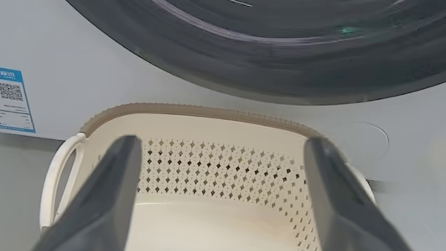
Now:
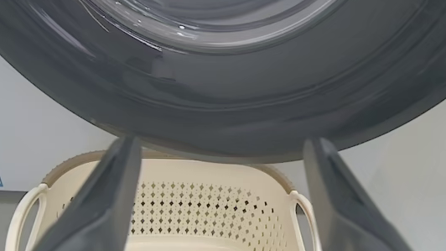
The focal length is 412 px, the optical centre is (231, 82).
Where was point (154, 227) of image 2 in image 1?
[188, 187]
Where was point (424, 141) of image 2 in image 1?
out of view
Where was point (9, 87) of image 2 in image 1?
[49, 28]
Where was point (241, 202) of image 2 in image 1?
[283, 169]
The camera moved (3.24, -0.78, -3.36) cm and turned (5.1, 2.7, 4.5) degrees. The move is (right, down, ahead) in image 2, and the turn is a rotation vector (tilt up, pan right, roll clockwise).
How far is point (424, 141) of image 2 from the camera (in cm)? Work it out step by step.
Match in image 1: out of view, so can't triangulate
Depth ≈ 75.2 cm
